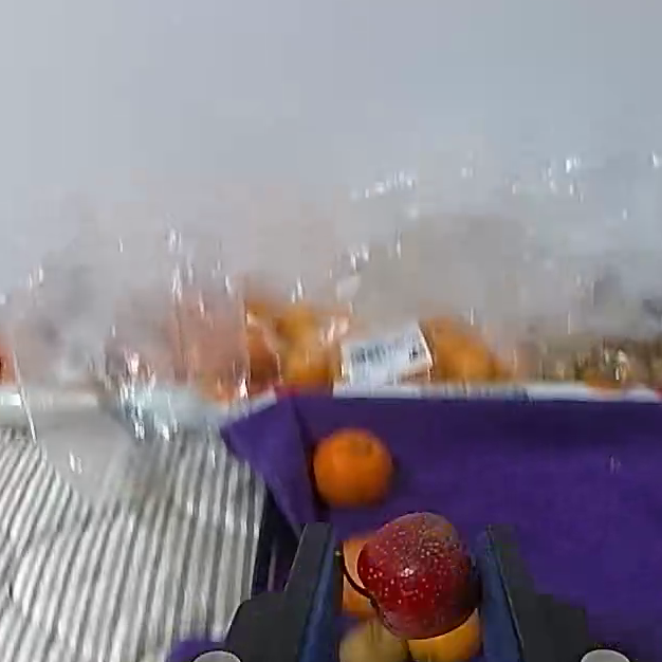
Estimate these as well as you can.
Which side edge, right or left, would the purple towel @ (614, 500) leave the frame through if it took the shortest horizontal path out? right
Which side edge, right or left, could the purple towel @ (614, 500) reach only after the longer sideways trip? left
